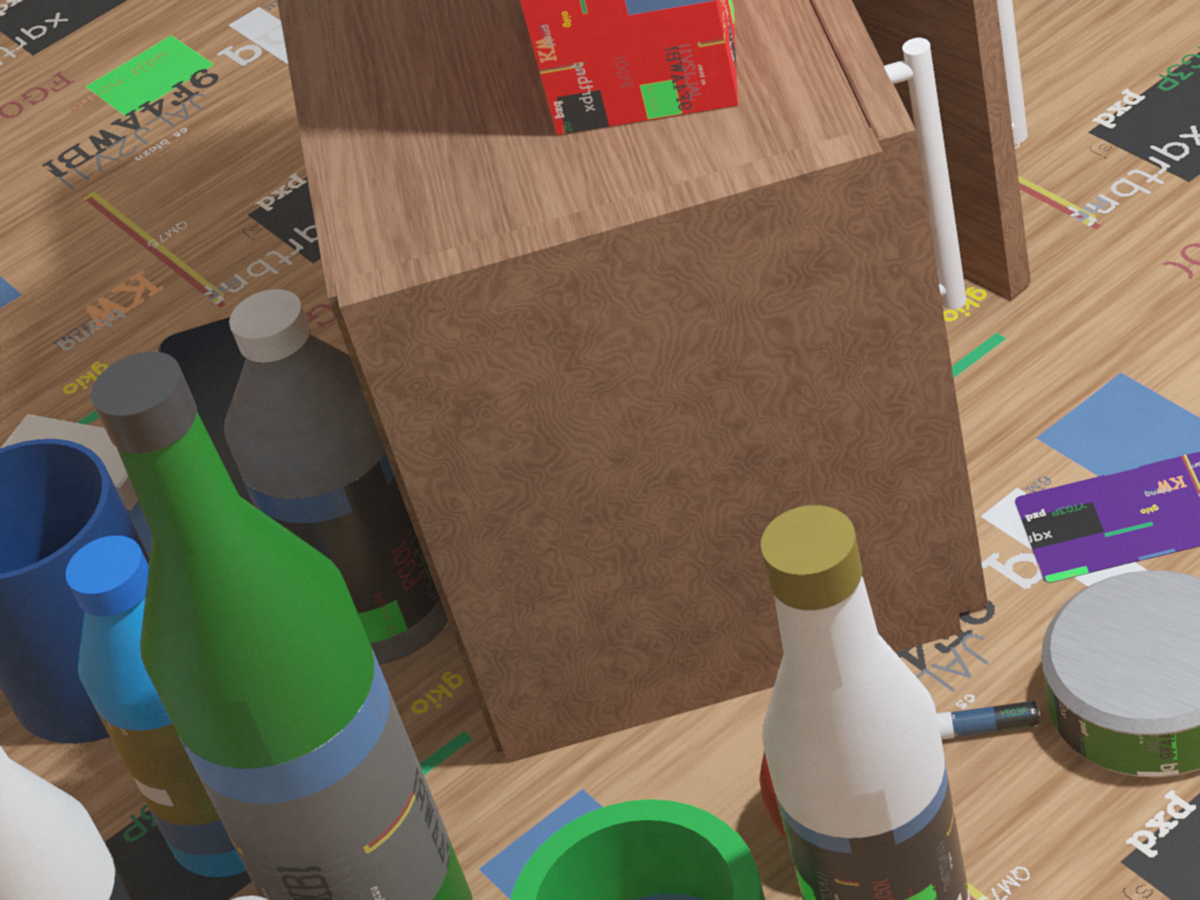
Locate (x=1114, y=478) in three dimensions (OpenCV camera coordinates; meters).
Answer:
(0.226, 0.013, 1.106)

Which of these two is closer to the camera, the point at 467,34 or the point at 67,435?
the point at 467,34

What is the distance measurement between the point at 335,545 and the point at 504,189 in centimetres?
21.5

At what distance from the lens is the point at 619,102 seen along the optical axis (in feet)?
3.03

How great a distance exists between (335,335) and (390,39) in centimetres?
30.9

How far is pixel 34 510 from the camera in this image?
44.63 inches

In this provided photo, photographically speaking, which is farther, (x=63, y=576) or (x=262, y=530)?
(x=63, y=576)

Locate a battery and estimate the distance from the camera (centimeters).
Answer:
[988,719], 101.3 centimeters

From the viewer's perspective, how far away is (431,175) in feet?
3.06

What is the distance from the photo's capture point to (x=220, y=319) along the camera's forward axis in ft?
4.33

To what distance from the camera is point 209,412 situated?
125.6 cm

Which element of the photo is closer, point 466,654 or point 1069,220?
point 466,654

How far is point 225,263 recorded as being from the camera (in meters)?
1.36

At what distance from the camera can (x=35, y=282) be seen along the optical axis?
137.9 centimetres

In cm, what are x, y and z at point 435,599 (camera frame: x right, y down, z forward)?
(-7.3, 6.6, 111.6)

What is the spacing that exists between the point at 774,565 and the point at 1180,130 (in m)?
0.57

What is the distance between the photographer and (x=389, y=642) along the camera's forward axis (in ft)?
3.64
